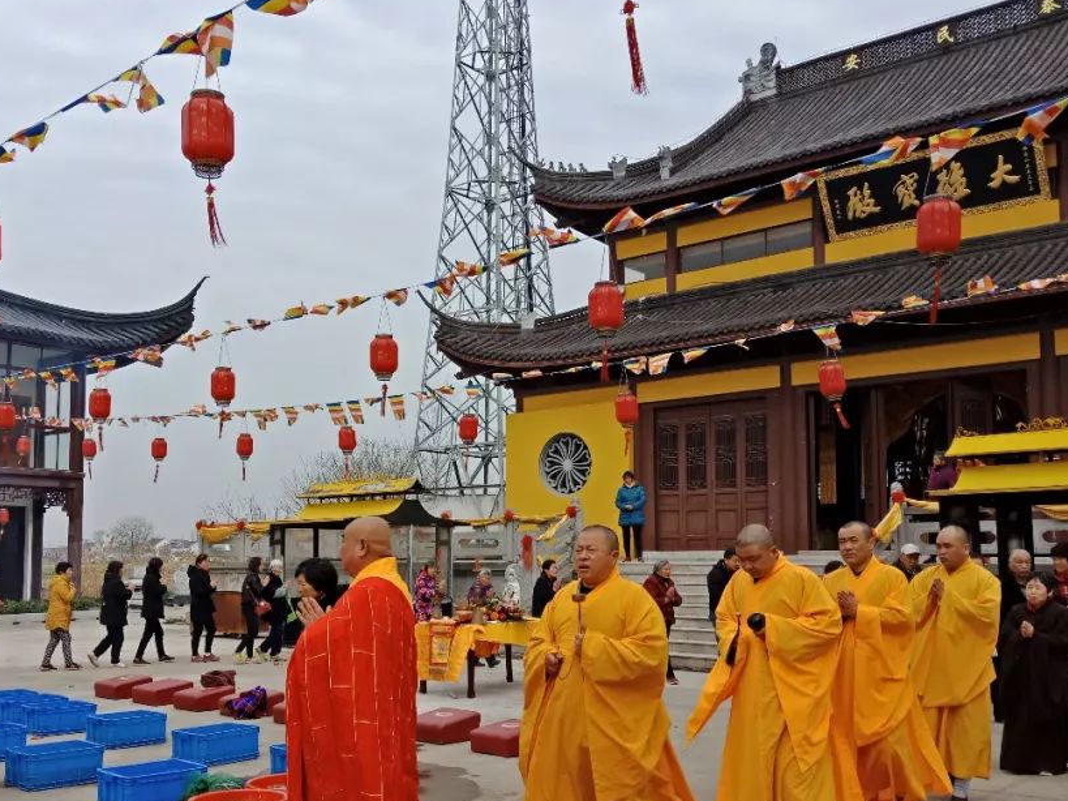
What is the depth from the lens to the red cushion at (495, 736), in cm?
793.8
